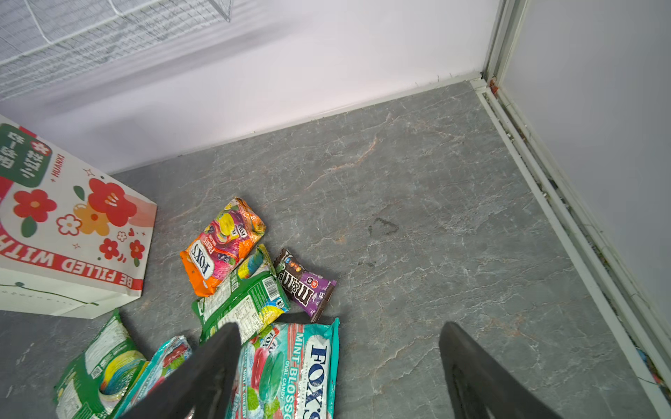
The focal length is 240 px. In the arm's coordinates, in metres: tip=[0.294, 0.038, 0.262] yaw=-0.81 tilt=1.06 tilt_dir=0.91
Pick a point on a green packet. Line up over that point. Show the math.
Green packet: pixel (248, 301)
Where the gripper would land: (388, 354)
Offset right in the image: about -0.188 m
Offset up in the image: about 0.063 m
Image right, in the arm's axes = (cos(yaw), sin(yaw)) = (cos(-0.81), sin(-0.81)) = (0.689, -0.724)
Image up, in the arm's axes = (-sin(yaw), cos(yaw)) = (0.724, 0.689)
Move = offset right * image right + offset up * image up = -0.188 * (0.689, -0.724) + 0.063 * (0.724, 0.689) = (-0.084, 0.180) m
Goal = tip + move = (0.294, 0.038) + (-0.084, 0.180) = (0.210, 0.218) m
Distance to move = sqrt((-0.084)^2 + 0.180^2) = 0.199 m
Lined up before the move (within 0.02 m)? 0.199 >= 0.02, so no
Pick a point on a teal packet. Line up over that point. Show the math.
Teal packet: pixel (287, 362)
Where the gripper would land: (388, 354)
Offset right in the image: about -0.122 m
Offset up in the image: about -0.007 m
Image right, in the arm's axes = (cos(yaw), sin(yaw)) = (cos(-0.81), sin(-0.81)) = (0.689, -0.724)
Image up, in the arm's axes = (-sin(yaw), cos(yaw)) = (0.724, 0.689)
Move = offset right * image right + offset up * image up = -0.122 * (0.689, -0.724) + (-0.007) * (0.724, 0.689) = (-0.089, 0.084) m
Goal = tip + move = (0.294, 0.038) + (-0.089, 0.084) = (0.205, 0.122) m
Distance to move = sqrt((-0.089)^2 + 0.084^2) = 0.122 m
Lined up before the move (within 0.02 m)? 0.122 >= 0.02, so no
